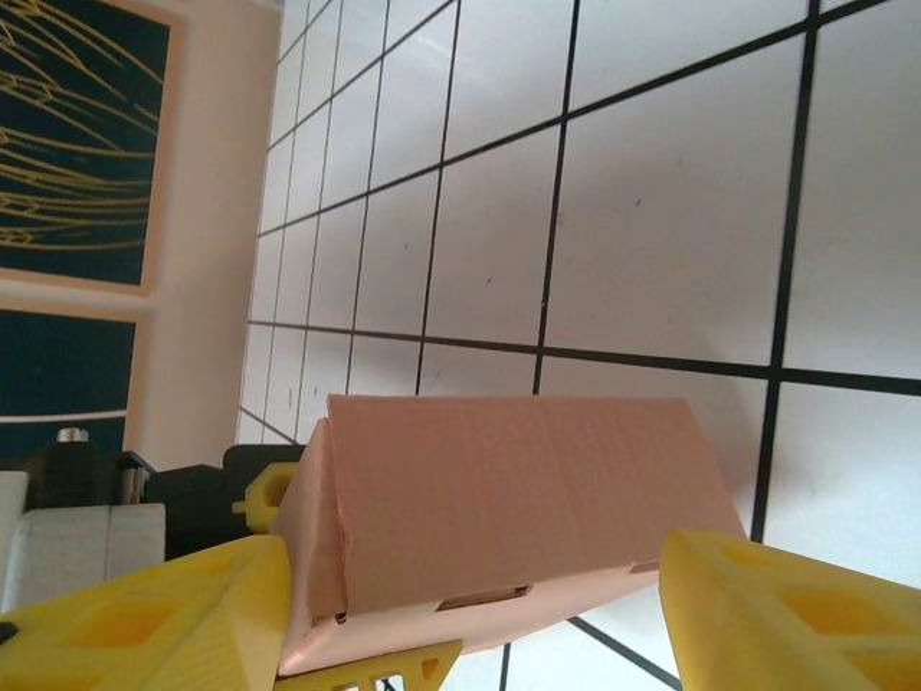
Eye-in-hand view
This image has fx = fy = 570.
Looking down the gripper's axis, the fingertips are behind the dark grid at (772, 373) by 2.9 inches.
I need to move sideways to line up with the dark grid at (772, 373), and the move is 3.4 inches to the right.
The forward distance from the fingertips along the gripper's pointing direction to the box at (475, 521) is 0.7 inches.
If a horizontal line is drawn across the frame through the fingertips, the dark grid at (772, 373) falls above it.
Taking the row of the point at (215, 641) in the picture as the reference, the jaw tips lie above it.
